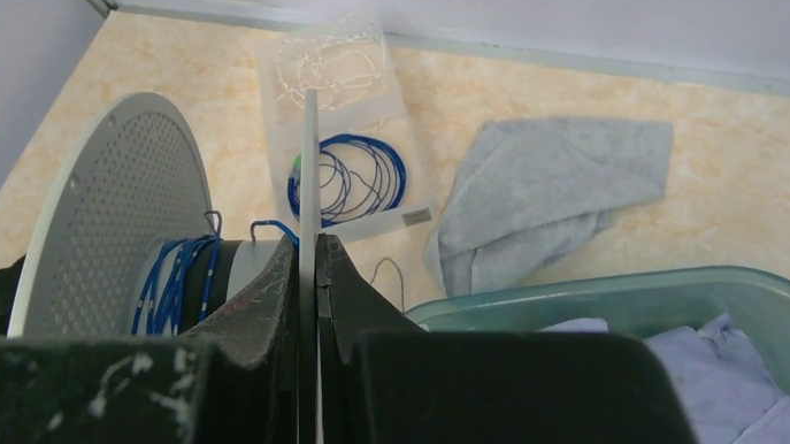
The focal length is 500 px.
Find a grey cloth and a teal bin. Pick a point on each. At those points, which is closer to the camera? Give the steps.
Grey cloth: at (552, 170), depth ≈ 50.9 cm
Teal bin: at (647, 303), depth ≈ 41.4 cm
Comparison: 41.4 < 50.9
Closer: teal bin
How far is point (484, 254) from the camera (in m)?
0.50
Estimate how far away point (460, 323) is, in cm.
44.0
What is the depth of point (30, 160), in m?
0.80
